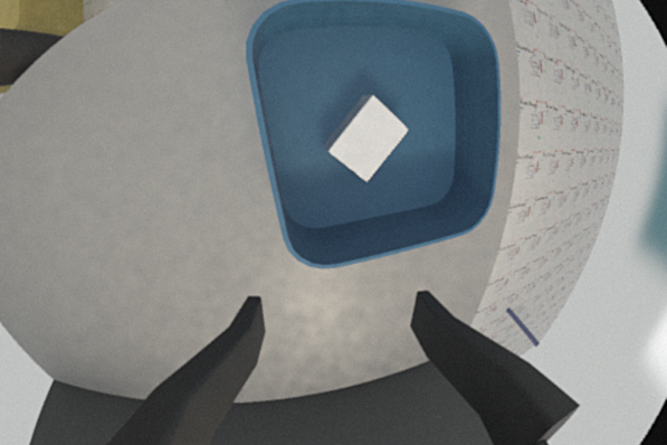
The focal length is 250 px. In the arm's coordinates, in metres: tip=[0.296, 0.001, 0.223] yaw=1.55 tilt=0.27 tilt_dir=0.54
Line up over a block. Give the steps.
Block: at (365, 136)
Spot straight below the gripper: (300, 188)
Error right in the image ≈ 0.054 m
Error up in the image ≈ 0.052 m
Image right, in the arm's axes = (cos(yaw), sin(yaw)) = (cos(1.55), sin(1.55)) = (0.021, 1.000)
Image up, in the arm's axes = (-sin(yaw), cos(yaw)) = (-1.000, 0.021)
Move = error right * image right + error up * image up = 0.054 * (0.021, 1.000) + 0.052 * (-1.000, 0.021) = (-0.051, 0.055) m
Goal = tip + move = (0.296, 0.001) + (-0.051, 0.055) = (0.245, 0.056) m
Length of the move = sqrt((-0.051)^2 + 0.055^2) = 0.075 m
Lined up before the move (within 0.02 m)? 0.075 >= 0.02, so no
